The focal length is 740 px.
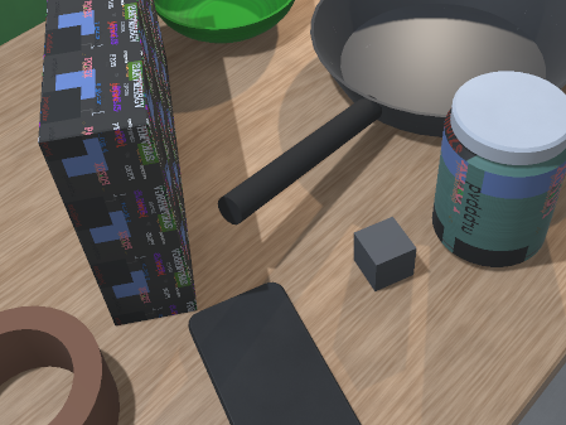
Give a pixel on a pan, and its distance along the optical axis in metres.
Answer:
(421,51), 0.693 metres

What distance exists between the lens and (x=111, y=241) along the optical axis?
0.46 meters

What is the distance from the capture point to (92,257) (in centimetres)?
46.4

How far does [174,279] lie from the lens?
496 millimetres

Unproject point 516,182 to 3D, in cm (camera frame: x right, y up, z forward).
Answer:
(14.5, 1.9, 46.1)

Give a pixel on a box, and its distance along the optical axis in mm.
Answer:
(112, 107), 398 mm

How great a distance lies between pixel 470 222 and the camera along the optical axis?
1.653 ft

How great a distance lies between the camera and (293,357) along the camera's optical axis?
0.49 meters

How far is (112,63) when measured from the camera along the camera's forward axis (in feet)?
1.39

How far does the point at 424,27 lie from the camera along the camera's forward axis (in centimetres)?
71.6

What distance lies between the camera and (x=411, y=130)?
62.4cm
